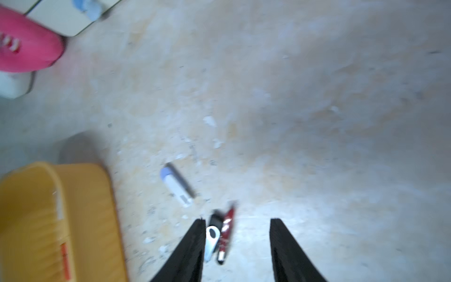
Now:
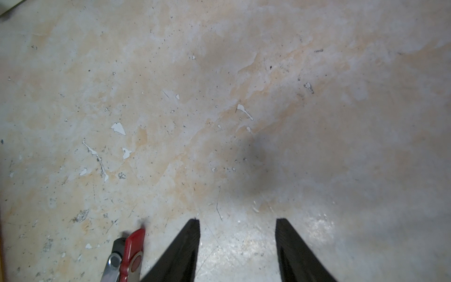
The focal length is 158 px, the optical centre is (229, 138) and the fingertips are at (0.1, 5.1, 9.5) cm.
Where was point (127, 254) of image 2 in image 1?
[224, 229]
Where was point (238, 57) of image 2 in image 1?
[334, 57]
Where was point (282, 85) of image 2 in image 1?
[384, 88]
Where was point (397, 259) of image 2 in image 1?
out of view
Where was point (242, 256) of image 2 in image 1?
[327, 245]
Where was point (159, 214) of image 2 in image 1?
[247, 199]
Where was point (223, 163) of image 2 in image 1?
[312, 160]
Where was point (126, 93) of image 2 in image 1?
[217, 89]
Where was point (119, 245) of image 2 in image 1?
[215, 220]
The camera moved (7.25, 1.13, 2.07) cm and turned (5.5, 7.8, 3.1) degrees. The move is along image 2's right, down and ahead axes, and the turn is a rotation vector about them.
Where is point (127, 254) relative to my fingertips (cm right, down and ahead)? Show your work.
Match in image 1: (224, 229)
Lens distortion: small
With the camera's turn undone = (224, 229) rotated by (-5.5, -7.8, -3.1) degrees = (207, 252)
Disparity in x = 207 − 127 = 80 px
Pixels from centre = 207 − 229 = -22 px
Depth = (focal length × move right − pixels from centre × move ahead) ÷ disparity = (158 × 7.25 − (-22) × 2.07) ÷ 80 = (1145.5 − (-45.54)) ÷ 80 = 1191.04 ÷ 80 = 14.9 cm
Right of the camera ≈ -9.6 cm
Down from the camera ≈ 10.1 cm
Offset = (right, down, depth) − fingertips = (-9.6, 10.1, 14.9) − (0.1, 5.1, 9.5) = (-9.7, 5.0, 5.4) cm
Between the fingers? no
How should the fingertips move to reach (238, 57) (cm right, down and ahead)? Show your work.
Match in image 1: (334, 57)
Lens distortion: small
With the camera's turn undone = (334, 57) rotated by (-5.5, -7.8, -3.1) degrees = (298, 76)
Disparity in x = 298 − 238 = 60 px
Pixels from centre = 298 − 229 = 69 px
Depth = (focal length × move right − pixels from centre × move ahead) ÷ disparity = (158 × 7.25 − 69 × 2.07) ÷ 60 = (1145.5 − 142.83) ÷ 60 = 1002.67 ÷ 60 = 16.7 cm
Right of the camera ≈ 0.9 cm
Down from the camera ≈ -8.0 cm
Offset = (right, down, depth) − fingertips = (0.9, -8.0, 16.7) − (0.1, 5.1, 9.5) = (0.8, -13.1, 7.2) cm
Between the fingers? no
